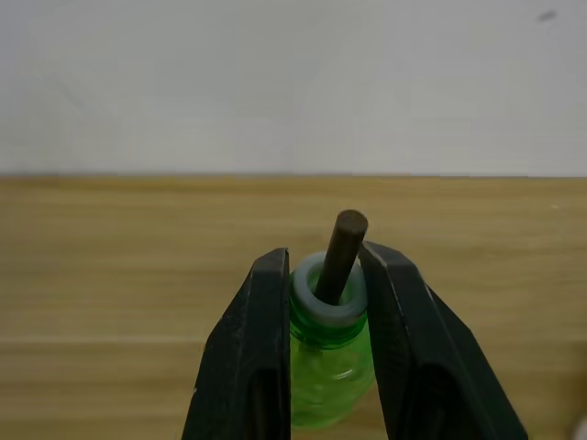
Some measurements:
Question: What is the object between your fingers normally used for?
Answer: Holding liquid

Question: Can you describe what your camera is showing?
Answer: Two dark gripper fingers are around a small green bottle with a dark stick poking out of its top, above a brown wood-like surface with a pale area behind it.

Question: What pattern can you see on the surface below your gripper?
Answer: It has streaky, wood-like bands running from side to side.

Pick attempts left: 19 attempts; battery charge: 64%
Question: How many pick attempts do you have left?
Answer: 19 attempts

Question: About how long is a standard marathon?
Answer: About 42.2 kilometres

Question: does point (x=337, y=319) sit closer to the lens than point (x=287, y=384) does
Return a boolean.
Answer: false

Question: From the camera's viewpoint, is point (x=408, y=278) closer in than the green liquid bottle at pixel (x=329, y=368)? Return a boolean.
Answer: true

